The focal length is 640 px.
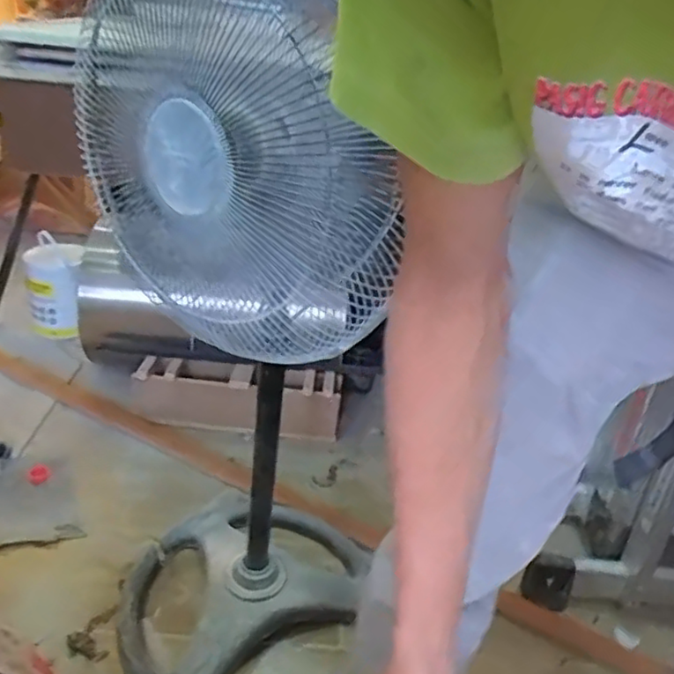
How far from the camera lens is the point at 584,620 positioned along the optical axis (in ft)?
3.61

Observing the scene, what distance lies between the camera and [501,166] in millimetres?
299

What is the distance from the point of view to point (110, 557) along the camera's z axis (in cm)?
110.3

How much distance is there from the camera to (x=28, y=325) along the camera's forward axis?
1.68m

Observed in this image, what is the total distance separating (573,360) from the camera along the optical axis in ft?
1.57

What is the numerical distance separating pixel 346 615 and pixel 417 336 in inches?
30.62

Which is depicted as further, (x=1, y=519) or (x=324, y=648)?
(x=1, y=519)

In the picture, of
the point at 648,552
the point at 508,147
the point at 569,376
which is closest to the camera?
the point at 508,147

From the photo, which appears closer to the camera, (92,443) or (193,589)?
(193,589)

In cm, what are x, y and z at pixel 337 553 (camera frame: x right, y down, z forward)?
(0.0, 38.7, 116.6)

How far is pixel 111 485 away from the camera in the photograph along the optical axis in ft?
4.06

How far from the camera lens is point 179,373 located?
4.530ft

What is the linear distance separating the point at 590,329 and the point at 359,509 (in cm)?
89.1

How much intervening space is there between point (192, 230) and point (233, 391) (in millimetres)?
840

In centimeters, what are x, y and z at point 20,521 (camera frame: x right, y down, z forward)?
(-55.1, 32.0, 113.2)

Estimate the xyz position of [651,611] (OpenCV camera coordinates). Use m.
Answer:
(0.509, 0.443, 1.056)

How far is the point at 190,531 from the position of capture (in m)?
1.13

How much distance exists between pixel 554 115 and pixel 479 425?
8.21 inches

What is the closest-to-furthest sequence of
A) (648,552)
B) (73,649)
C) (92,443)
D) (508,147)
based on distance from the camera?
(508,147) < (73,649) < (648,552) < (92,443)

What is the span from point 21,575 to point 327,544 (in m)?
0.51

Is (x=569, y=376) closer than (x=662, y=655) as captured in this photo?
Yes

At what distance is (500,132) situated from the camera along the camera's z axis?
28.4 cm

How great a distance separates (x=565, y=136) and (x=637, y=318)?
25.2cm
